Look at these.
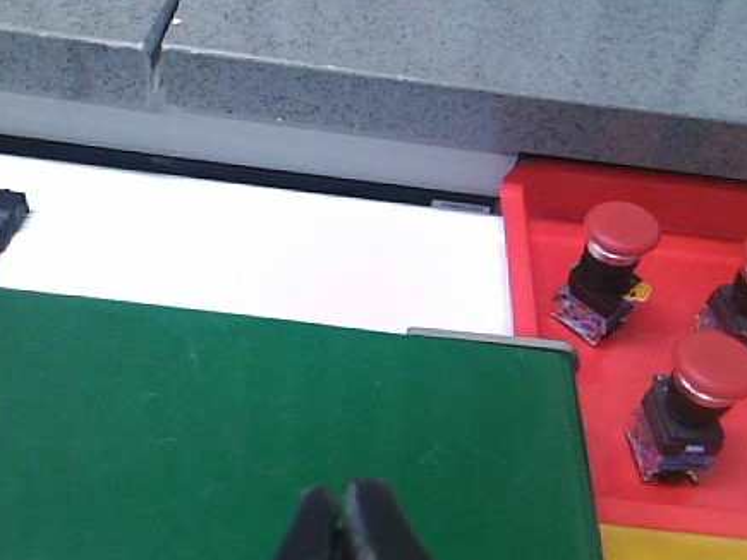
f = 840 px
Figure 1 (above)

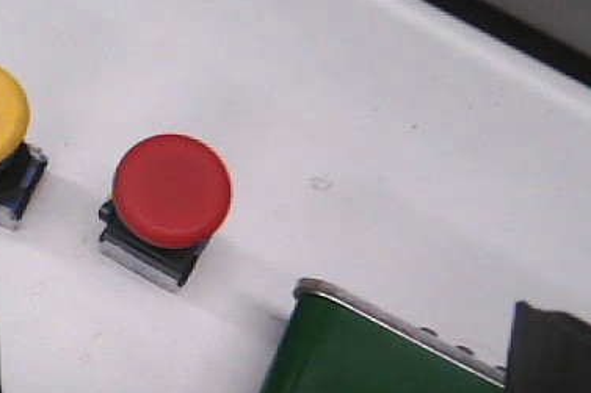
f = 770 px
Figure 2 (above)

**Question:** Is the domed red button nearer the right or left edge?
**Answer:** left

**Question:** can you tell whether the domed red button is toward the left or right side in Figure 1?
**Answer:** right

